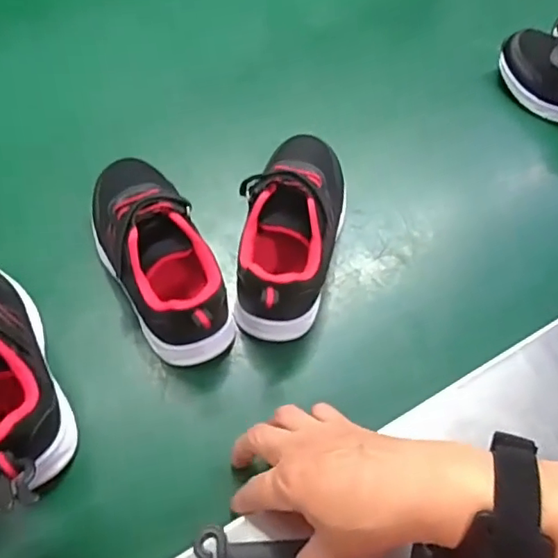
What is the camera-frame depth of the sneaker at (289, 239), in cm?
45.7
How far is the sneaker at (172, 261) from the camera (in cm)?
44.4
